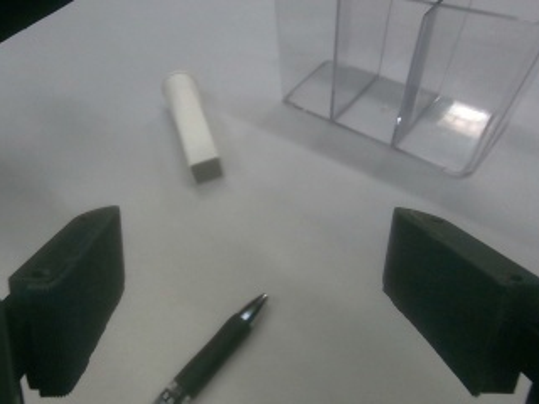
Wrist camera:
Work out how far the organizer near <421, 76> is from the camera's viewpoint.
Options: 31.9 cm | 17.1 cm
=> 17.1 cm
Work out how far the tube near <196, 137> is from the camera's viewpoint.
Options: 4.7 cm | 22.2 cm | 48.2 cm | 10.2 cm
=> 22.2 cm
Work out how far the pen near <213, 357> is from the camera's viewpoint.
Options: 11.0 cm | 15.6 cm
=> 15.6 cm
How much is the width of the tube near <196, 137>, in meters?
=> 0.019 m
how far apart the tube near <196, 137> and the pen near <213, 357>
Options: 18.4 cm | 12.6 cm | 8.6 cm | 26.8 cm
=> 12.6 cm
